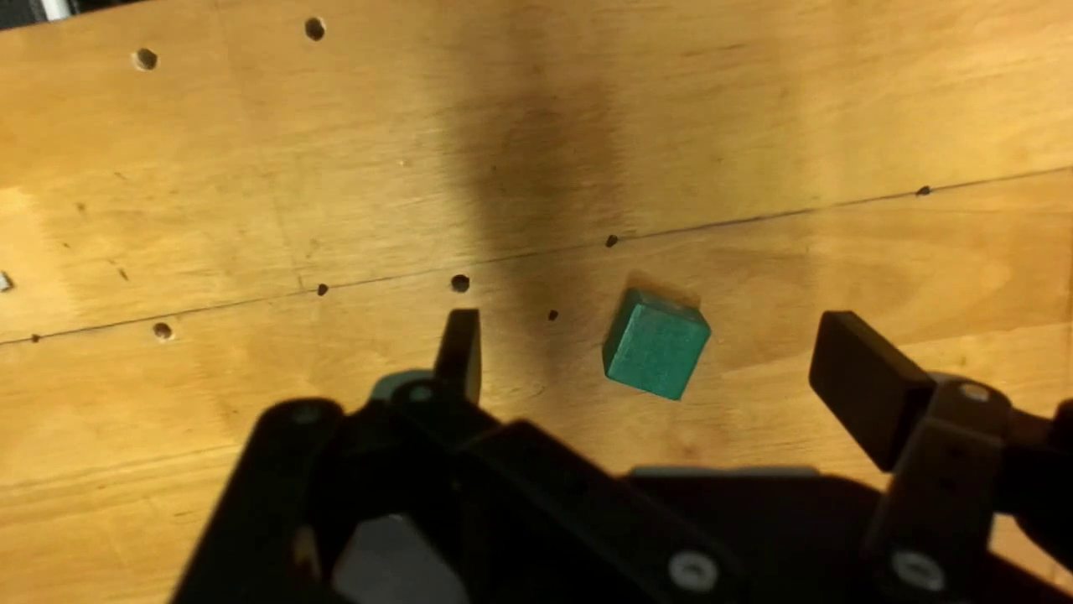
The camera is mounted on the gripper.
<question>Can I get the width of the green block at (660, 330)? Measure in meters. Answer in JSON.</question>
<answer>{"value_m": 0.044}</answer>
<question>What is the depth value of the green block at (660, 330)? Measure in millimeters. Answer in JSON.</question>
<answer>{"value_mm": 291}</answer>
